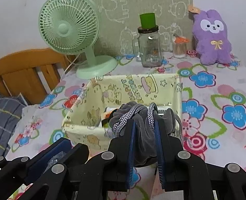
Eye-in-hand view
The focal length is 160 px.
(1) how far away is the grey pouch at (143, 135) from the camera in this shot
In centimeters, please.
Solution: 12 cm.
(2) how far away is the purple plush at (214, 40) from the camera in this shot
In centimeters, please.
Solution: 45 cm.
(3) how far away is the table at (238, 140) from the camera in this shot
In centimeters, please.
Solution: 25 cm.
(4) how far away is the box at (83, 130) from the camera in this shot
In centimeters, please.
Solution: 24 cm.
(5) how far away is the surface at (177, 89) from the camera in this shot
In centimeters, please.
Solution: 27 cm.
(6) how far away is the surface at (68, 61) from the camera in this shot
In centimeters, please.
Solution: 72 cm.
